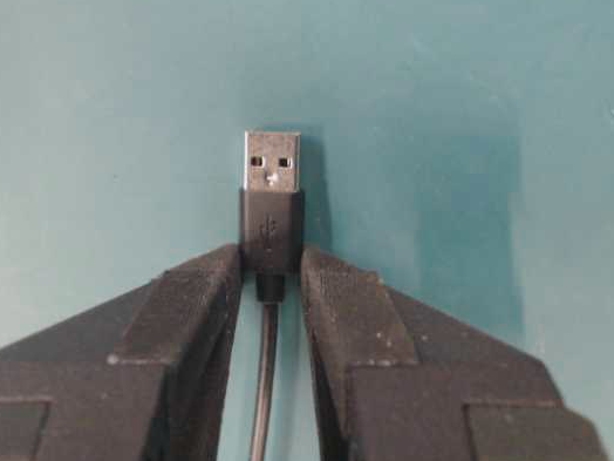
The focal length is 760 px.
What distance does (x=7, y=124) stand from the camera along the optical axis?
15.9cm

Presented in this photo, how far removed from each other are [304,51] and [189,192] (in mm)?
37

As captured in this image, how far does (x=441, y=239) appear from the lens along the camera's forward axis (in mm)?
158

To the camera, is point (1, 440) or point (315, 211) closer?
point (1, 440)

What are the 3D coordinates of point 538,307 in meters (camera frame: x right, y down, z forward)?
(0.048, 0.016, 0.160)

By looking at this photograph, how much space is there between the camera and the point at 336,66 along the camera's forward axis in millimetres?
154

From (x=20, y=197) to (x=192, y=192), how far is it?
1.48 inches

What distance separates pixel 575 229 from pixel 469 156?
0.03 metres

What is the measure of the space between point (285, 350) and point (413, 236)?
41mm

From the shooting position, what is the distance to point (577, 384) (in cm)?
16.2

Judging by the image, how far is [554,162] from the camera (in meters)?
0.16

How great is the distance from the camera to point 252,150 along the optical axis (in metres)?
0.17

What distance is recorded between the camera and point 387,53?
0.15 m

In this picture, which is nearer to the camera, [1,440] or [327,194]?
[1,440]

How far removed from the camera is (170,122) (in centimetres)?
15.7

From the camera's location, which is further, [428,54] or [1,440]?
[428,54]

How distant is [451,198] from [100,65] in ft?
0.25

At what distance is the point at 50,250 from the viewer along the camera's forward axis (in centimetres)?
16.2

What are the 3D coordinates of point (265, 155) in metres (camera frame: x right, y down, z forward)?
(-0.009, -0.016, 0.165)

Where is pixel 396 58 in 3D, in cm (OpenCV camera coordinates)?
(1.8, -3.4, 15.4)
